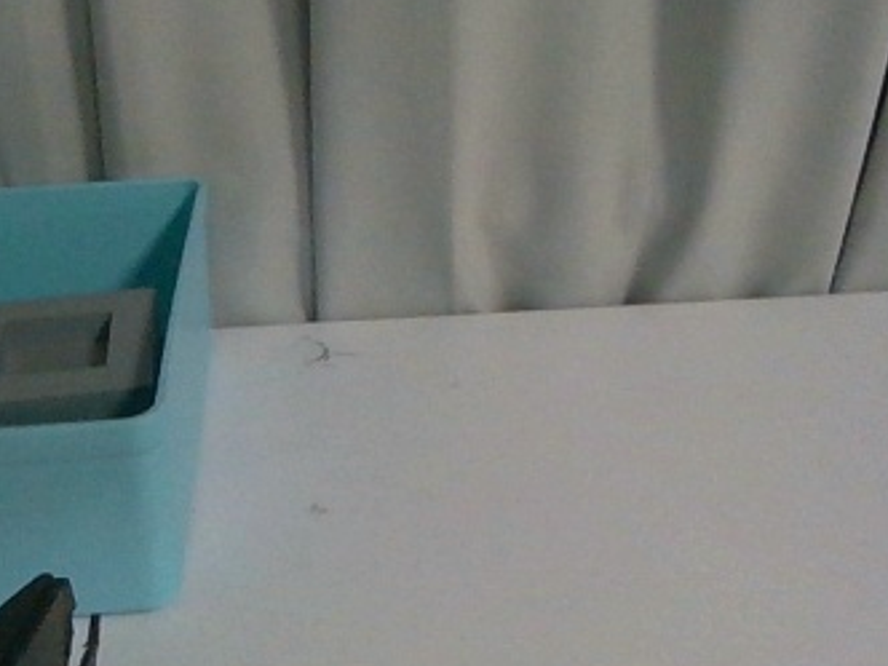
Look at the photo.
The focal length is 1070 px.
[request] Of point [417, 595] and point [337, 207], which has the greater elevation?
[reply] point [337, 207]
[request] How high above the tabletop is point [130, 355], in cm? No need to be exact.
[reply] roughly 8 cm
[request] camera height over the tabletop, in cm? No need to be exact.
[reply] roughly 33 cm
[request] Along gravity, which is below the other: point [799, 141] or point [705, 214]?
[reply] point [705, 214]
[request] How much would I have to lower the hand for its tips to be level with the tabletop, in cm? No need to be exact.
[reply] roughly 26 cm
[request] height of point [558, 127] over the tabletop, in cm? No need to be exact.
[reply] roughly 12 cm
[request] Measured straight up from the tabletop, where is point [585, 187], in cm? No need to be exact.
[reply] roughly 8 cm
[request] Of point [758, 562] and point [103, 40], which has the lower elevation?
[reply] point [758, 562]
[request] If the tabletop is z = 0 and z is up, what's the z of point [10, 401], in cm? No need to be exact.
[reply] roughly 8 cm
